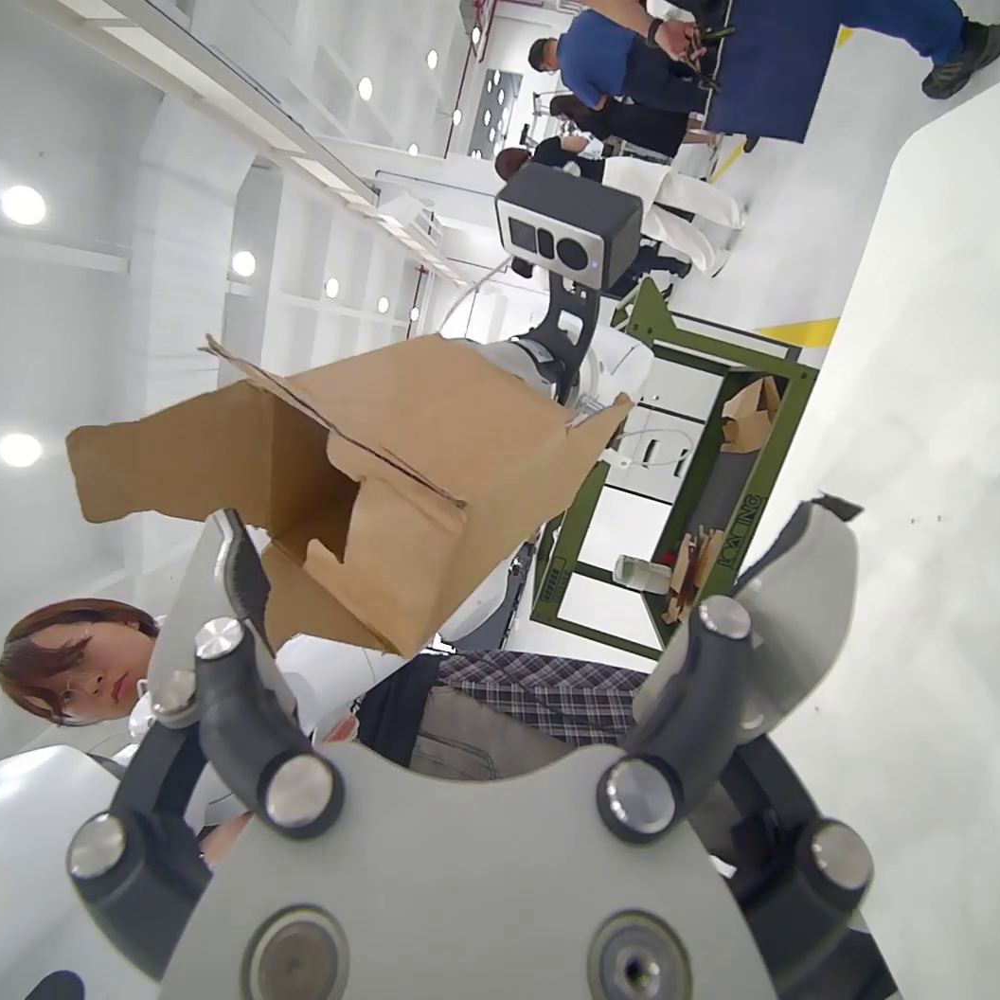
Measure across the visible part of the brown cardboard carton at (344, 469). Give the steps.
True size ≈ 10.9 cm
Edge pixels: (331, 638), (354, 357)
Size in the image = √((354 − 331)² + (638 − 357)²) = 282 px
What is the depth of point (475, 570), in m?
0.163
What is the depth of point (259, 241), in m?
4.005
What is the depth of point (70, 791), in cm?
26.3
